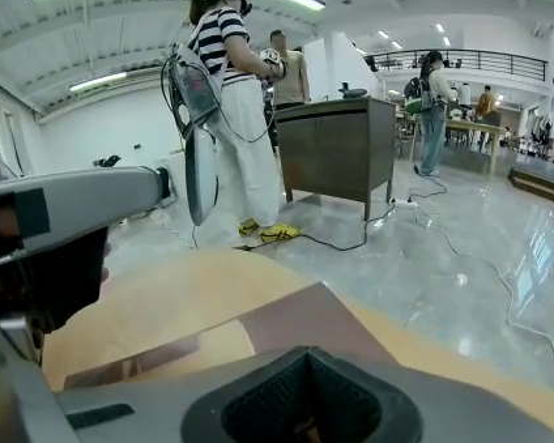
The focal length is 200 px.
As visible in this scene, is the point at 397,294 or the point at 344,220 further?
the point at 344,220

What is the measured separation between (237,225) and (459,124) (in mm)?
3149

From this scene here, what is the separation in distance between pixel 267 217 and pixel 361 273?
1.912ft

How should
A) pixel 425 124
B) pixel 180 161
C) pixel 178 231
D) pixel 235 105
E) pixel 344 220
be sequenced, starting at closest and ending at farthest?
pixel 235 105 < pixel 344 220 < pixel 178 231 < pixel 425 124 < pixel 180 161

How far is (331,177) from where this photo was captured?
1.294m

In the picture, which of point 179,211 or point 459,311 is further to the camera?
point 179,211

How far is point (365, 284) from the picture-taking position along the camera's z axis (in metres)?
0.746

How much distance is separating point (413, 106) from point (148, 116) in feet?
18.324

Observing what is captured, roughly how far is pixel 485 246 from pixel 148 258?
218.1 centimetres

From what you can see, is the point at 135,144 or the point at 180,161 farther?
the point at 135,144

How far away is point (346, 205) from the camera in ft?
4.943

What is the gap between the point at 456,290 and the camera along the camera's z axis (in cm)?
59.1

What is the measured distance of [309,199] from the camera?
173.4cm

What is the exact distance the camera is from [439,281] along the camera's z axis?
25.86 inches

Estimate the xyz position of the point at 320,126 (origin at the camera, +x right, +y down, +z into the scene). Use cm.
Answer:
(26.3, -61.4, 119.8)

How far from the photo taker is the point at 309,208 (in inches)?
61.16

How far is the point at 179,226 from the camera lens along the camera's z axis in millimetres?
1695

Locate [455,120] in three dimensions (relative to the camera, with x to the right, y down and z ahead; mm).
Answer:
(2397, -1517, 1990)

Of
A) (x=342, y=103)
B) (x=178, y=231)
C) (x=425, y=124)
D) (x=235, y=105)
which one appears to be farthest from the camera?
(x=425, y=124)

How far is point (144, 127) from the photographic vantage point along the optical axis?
4464mm

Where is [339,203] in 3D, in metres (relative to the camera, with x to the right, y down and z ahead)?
(0.504, -0.157, 1.572)

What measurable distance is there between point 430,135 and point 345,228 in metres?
1.883

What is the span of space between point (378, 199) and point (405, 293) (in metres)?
1.056
